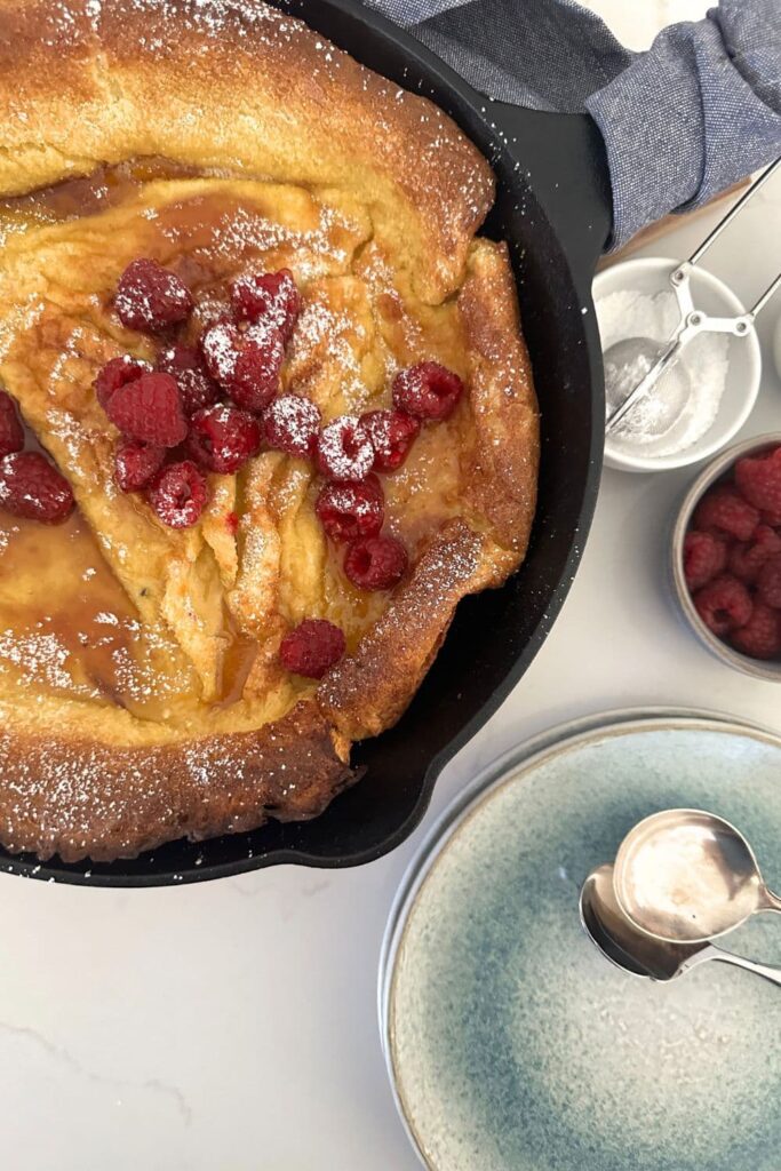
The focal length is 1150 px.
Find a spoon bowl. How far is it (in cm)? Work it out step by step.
Position in the image: (627, 933)
Opposite edges: (581, 890), (674, 978)
Size in pixels = sqrt((674 - 581)^2 + (978 - 890)^2) = 128 px
Physical size ≈ 4.7 cm
Distance = focal length * physical size / size in pixels = 1150 * 4.7 / 128 = 42.2 cm
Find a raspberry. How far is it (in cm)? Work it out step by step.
Position in the image: (245, 361)
Opposite edges: (215, 323), (272, 398)
Size in pixels = sqrt((272 - 215)^2 + (398 - 323)^2) = 94 px
Physical size ≈ 3.1 cm
Distance = focal length * physical size / size in pixels = 1150 * 3.1 / 94 = 37.9 cm
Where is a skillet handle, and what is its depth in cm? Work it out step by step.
Position in the image: (564, 180)
Opposite edges: (535, 111), (589, 299)
Size in pixels = sqrt((589 - 535)^2 + (299 - 111)^2) = 196 px
Physical size ≈ 6.4 cm
Distance = focal length * physical size / size in pixels = 1150 * 6.4 / 196 = 37.6 cm
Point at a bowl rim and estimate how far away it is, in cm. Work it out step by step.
Position in the image: (747, 397)
Opposite edges: (679, 261), (688, 465)
Size in pixels = sqrt((688 - 679)^2 + (465 - 261)^2) = 204 px
Physical size ≈ 7.6 cm
Distance = focal length * physical size / size in pixels = 1150 * 7.6 / 204 = 42.8 cm
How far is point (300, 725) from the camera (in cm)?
38.4
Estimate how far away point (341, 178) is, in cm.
39.8
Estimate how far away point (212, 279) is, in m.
0.39
